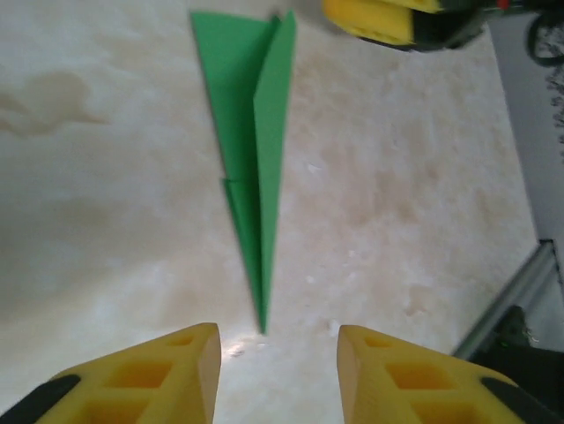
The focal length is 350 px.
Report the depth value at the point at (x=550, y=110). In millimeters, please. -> 529
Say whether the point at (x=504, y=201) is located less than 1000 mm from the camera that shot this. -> Yes
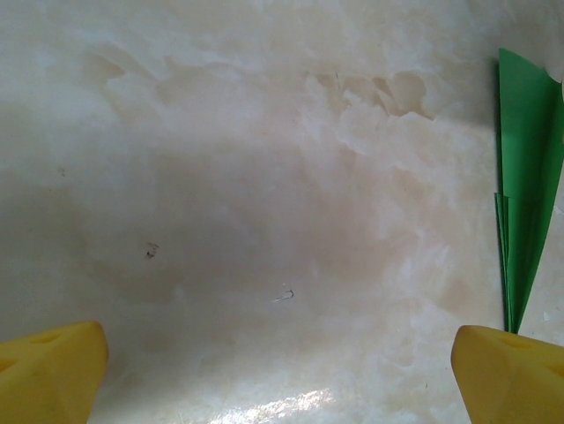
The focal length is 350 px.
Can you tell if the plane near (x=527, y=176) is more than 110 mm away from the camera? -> Yes
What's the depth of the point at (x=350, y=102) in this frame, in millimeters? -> 172
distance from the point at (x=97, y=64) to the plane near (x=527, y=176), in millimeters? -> 255
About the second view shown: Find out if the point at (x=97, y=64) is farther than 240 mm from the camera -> No
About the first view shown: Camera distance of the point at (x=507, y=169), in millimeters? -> 487
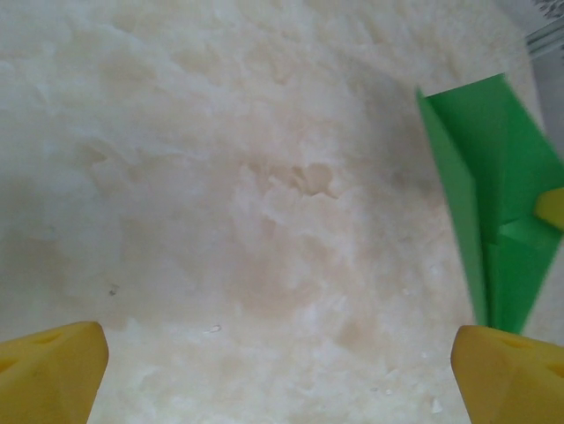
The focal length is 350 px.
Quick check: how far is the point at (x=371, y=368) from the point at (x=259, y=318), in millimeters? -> 104
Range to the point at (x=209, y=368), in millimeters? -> 183
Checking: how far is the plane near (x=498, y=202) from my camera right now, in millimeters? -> 212
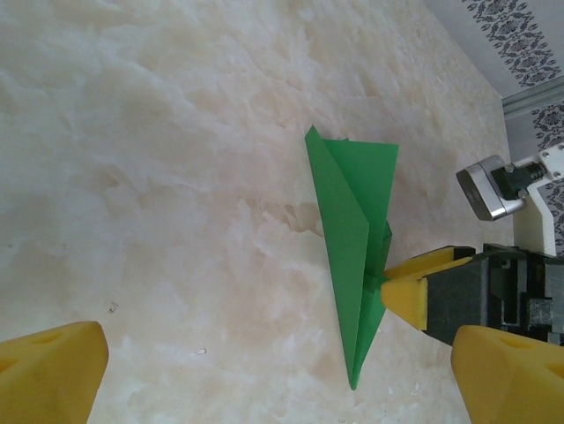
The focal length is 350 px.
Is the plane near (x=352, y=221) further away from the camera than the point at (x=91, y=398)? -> Yes
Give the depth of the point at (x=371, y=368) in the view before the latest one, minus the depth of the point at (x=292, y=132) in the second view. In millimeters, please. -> 97
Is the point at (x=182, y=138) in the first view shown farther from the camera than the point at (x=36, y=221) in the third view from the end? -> Yes
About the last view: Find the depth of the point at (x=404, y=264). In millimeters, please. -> 288
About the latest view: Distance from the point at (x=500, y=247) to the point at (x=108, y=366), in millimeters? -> 256
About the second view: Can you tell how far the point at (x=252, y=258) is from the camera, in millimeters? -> 140
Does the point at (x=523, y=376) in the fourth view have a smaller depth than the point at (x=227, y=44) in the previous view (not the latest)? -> Yes
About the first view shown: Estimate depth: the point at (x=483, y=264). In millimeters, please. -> 407
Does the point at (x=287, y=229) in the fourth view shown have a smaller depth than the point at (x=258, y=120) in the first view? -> No
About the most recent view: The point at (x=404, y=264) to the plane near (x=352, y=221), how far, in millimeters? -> 68
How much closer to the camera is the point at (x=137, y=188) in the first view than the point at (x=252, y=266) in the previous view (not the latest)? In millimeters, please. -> 38
